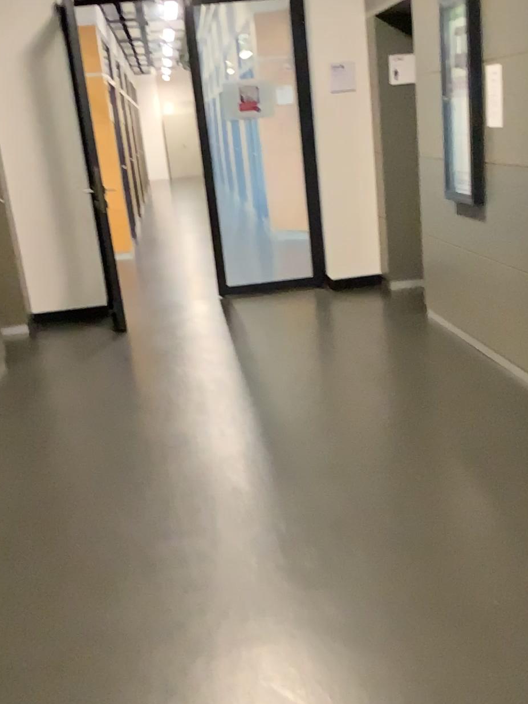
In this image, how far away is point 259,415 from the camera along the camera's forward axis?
4.63 metres

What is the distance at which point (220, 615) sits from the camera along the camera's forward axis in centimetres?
276

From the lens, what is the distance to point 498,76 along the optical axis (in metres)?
4.61

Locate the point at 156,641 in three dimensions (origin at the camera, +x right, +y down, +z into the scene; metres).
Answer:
(-0.32, 0.86, 2.65)

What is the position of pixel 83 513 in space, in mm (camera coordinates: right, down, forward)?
(-734, 656, 3690)

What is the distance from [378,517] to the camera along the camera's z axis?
10.9ft

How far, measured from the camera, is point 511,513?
10.6 feet

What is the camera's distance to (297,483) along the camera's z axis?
373 centimetres

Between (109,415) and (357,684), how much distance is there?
113 inches

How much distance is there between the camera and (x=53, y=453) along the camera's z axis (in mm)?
4440

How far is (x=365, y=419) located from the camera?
4.41 m

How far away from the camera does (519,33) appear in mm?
4289

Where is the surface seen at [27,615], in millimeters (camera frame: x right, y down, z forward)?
(-758, 848, 2898)
